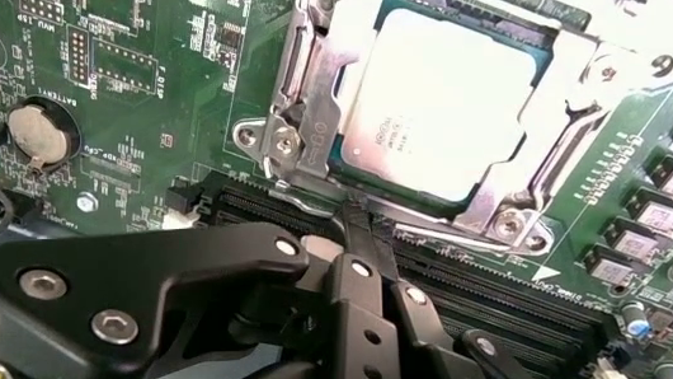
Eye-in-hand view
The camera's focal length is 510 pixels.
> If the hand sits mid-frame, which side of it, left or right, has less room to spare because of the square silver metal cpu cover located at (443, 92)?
right
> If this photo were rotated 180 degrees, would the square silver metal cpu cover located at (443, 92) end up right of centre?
no
